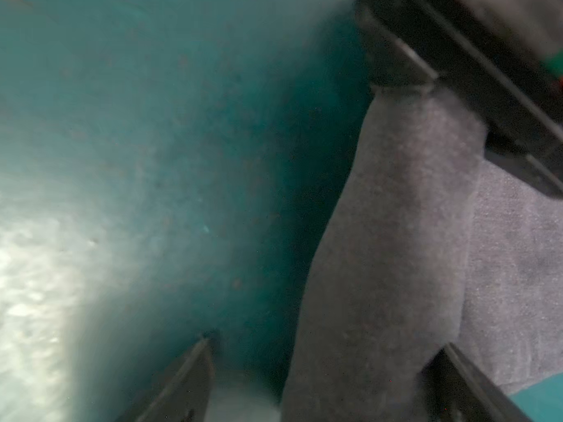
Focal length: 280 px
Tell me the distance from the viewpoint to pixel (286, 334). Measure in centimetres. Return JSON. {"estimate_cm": 11.6}
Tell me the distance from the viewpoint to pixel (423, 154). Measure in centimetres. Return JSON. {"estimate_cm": 7.3}
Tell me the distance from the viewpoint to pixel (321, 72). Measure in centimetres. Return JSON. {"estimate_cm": 12.0}
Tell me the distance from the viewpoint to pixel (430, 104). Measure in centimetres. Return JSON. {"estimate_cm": 7.0}
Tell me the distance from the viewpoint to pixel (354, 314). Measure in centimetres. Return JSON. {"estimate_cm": 7.8}
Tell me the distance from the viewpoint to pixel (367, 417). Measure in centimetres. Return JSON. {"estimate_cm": 7.8}
